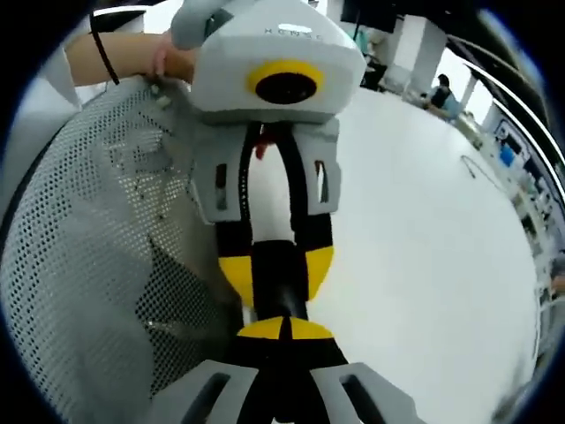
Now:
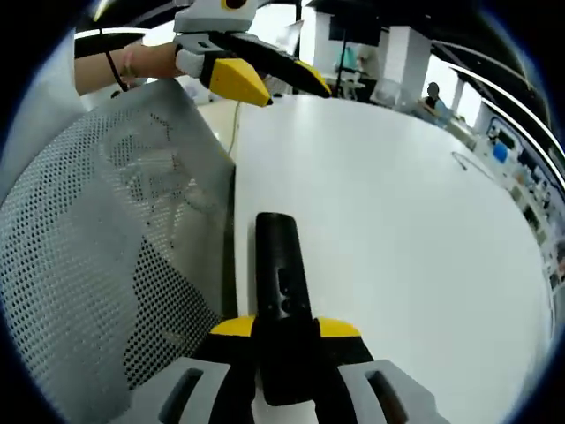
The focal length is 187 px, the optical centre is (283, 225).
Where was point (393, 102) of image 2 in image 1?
[402, 89]
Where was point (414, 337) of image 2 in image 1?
[398, 357]
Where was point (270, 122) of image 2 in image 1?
hidden
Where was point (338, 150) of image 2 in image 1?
[347, 151]
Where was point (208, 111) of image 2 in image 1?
hidden
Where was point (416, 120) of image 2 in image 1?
[424, 114]
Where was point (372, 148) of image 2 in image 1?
[381, 150]
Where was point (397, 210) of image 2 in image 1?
[401, 228]
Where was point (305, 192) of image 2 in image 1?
hidden
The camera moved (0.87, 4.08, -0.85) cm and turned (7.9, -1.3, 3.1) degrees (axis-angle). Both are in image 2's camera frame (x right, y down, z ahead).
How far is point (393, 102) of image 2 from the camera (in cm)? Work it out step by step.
In image 1: (402, 89)
Lens distortion: too large to triangulate
Estimated depth ≈ 205.5 cm
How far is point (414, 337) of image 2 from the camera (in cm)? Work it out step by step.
In image 1: (398, 357)
Lens distortion: too large to triangulate
Estimated depth ≈ 10.9 cm
